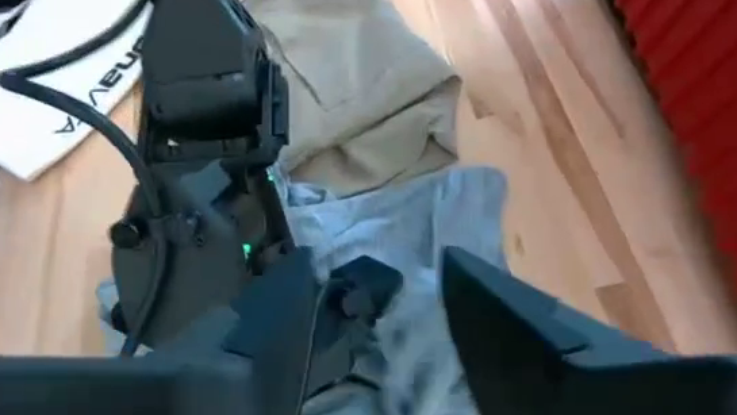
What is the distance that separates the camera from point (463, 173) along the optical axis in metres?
0.45

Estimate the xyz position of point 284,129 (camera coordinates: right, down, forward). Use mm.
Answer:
(-48, -45, 248)

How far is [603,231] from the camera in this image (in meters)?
0.42

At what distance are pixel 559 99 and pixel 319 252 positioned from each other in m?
0.30

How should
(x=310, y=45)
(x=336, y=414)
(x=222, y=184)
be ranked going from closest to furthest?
(x=222, y=184) → (x=336, y=414) → (x=310, y=45)

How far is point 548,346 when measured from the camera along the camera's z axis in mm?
64

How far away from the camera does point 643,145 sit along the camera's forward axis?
0.45 m

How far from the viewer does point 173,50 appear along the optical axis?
231 millimetres

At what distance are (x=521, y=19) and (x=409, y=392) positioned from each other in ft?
1.42

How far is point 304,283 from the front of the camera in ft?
0.29

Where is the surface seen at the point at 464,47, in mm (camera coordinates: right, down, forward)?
(110, -185, 509)

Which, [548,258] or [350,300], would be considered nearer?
[350,300]

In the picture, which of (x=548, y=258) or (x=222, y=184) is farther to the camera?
(x=548, y=258)

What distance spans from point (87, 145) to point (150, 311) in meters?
0.37

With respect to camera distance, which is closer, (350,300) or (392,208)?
(350,300)

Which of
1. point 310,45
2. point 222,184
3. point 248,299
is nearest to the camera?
point 248,299

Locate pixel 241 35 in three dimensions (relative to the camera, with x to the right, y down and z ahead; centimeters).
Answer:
(-6.9, -9.3, 23.0)

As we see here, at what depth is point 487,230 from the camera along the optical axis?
42.4 centimetres

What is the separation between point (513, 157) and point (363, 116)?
15.8 centimetres

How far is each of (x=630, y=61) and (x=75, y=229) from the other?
621 millimetres

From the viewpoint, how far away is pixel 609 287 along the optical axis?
401 millimetres

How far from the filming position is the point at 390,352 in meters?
0.38

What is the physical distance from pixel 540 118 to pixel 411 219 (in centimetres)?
17.8
